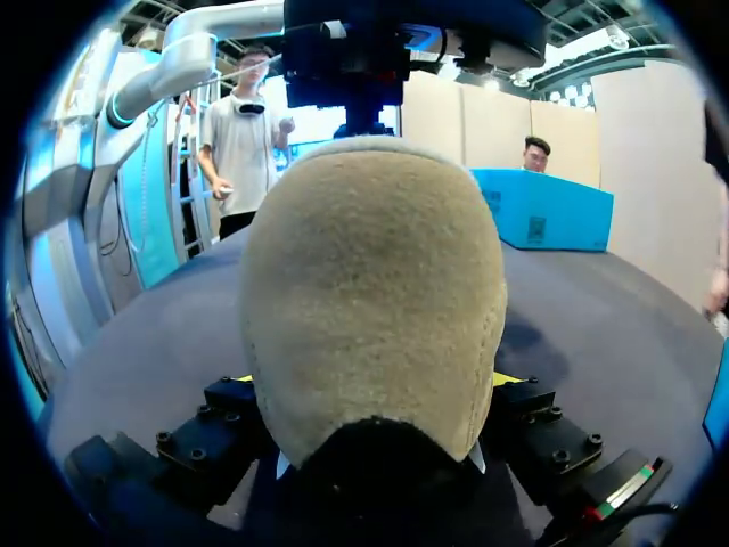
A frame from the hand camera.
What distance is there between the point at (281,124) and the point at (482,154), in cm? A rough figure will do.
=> They're about 177cm apart.
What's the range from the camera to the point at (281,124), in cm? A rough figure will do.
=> That's 99cm.
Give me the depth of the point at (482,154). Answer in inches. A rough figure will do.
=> Close to 74in.
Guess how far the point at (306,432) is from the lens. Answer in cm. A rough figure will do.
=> It's roughly 5cm from the lens.
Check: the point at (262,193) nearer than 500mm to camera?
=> no
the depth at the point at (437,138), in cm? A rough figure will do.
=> Maybe 178cm.
